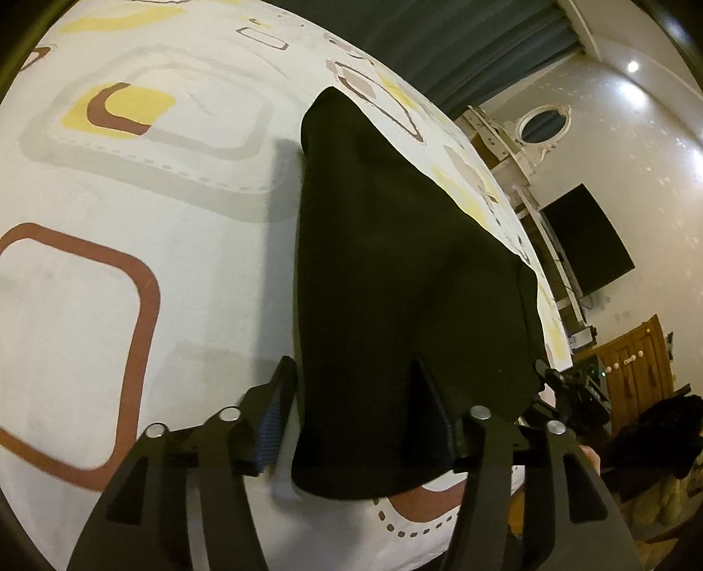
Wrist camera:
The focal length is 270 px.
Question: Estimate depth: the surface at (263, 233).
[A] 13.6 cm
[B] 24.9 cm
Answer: [A]

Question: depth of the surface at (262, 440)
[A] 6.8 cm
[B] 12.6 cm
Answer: [A]

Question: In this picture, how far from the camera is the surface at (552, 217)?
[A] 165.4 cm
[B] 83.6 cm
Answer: [A]

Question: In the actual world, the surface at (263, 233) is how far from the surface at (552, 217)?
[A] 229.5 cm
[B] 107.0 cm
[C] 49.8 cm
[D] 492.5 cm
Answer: [A]

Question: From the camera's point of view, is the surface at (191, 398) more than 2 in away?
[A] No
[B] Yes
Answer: [B]

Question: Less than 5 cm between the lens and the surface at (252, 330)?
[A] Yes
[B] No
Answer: [B]

